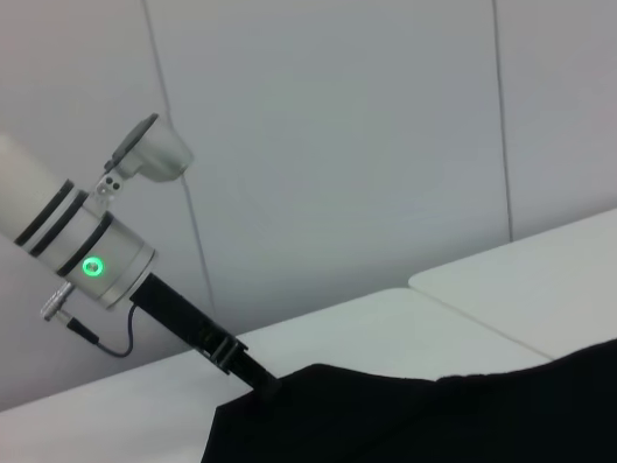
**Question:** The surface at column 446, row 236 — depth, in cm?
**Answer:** 90.3 centimetres.

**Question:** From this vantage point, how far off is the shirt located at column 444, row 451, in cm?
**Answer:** 49.6 centimetres.

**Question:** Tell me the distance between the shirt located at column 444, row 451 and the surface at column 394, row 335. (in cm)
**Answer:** 22.0 centimetres.

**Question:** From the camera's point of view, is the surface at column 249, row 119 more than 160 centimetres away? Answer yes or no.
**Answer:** No.

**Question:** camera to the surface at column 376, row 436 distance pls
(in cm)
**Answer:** 53.1 centimetres.

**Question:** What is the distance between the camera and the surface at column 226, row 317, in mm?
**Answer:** 835 millimetres.

